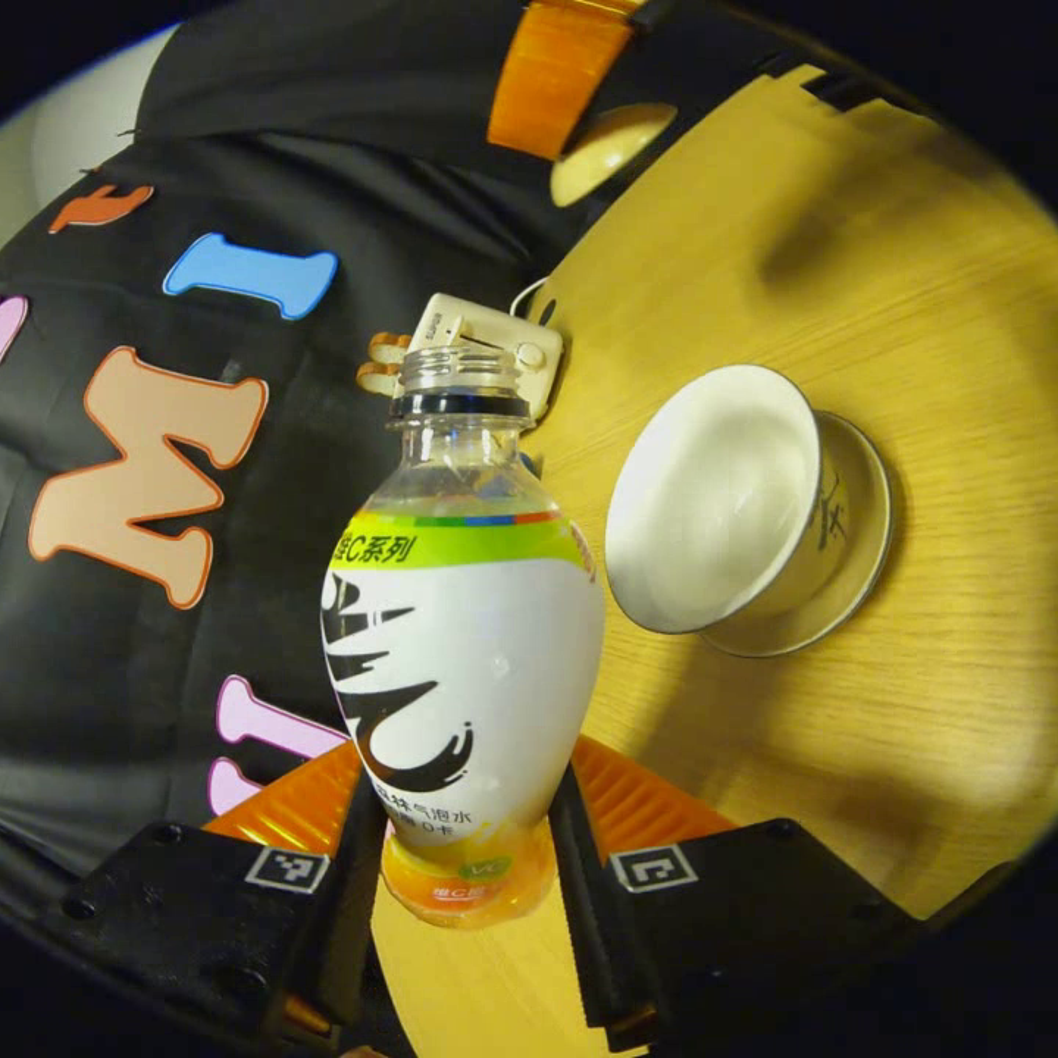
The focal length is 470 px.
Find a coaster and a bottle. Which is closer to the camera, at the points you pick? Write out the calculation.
Coaster: at (773, 637), depth ~ 12.5 cm
Bottle: at (460, 592), depth ~ 7.7 cm
Compare the depths: 7.7 < 12.5
Closer to the camera: bottle
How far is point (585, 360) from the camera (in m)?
0.426
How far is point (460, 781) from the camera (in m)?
0.080
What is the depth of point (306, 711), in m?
0.563
